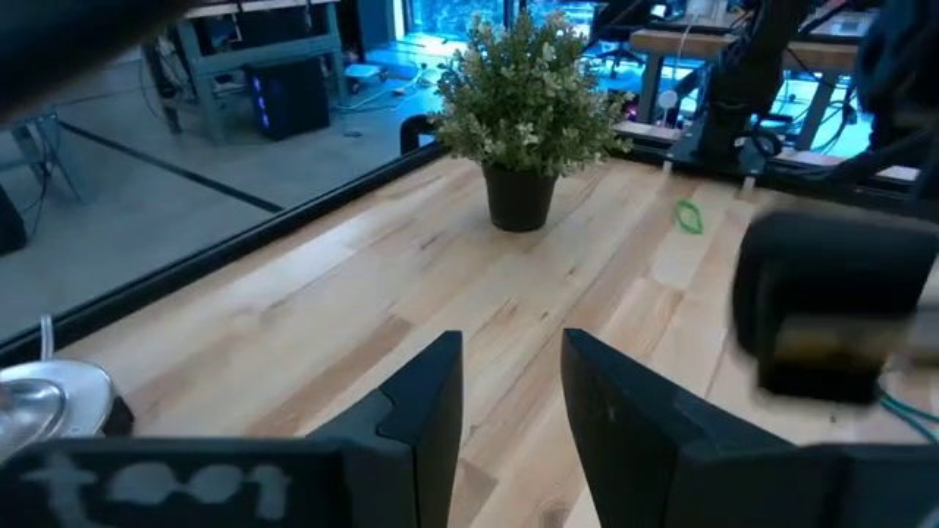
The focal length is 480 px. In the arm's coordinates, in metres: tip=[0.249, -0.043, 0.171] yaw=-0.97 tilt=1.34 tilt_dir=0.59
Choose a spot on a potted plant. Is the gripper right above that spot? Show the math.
Potted plant: pixel (525, 119)
Going straight down, the gripper lands: below the picture
Error right in the picture ~ 0.037 m
Error up in the picture ~ 0.353 m
Picture right, in the arm's axes = (cos(yaw), sin(yaw)) = (cos(-0.97), sin(-0.97)) = (0.565, -0.825)
Picture up, in the arm's axes = (-sin(yaw), cos(yaw)) = (0.825, 0.565)
Move = error right * picture right + error up * picture up = 0.037 * (0.565, -0.825) + 0.353 * (0.825, 0.565) = (0.312, 0.169) m
New position = tip + move = (0.249, -0.043) + (0.312, 0.169) = (0.561, 0.126) m
Distance to move = sqrt(0.312**2 + 0.169**2) = 0.355 m
Lined up (within 0.02 m)? 0.355 >= 0.02, so no
